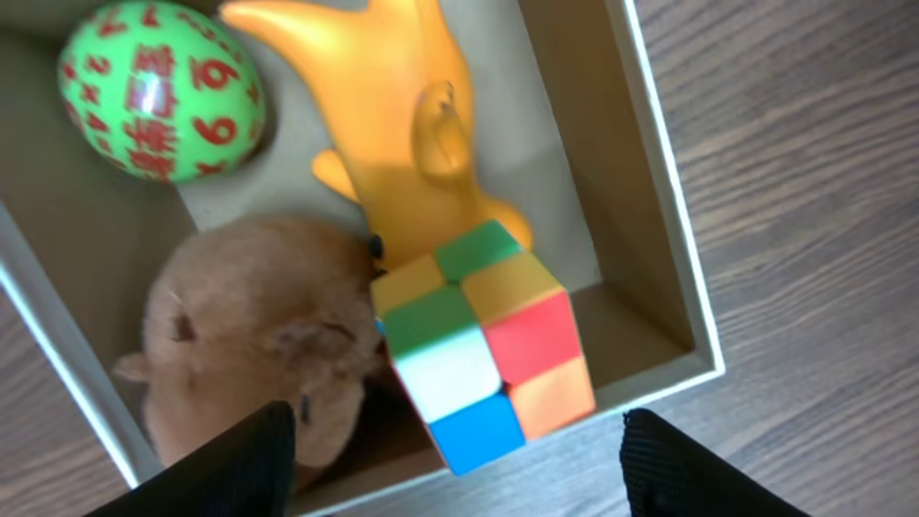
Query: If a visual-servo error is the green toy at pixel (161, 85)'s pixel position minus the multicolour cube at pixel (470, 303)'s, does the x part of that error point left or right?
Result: left
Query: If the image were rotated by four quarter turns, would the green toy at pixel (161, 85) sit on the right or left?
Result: left
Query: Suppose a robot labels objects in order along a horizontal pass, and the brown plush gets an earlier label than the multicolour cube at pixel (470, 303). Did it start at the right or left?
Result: left
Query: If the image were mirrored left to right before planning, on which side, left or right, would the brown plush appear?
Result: right
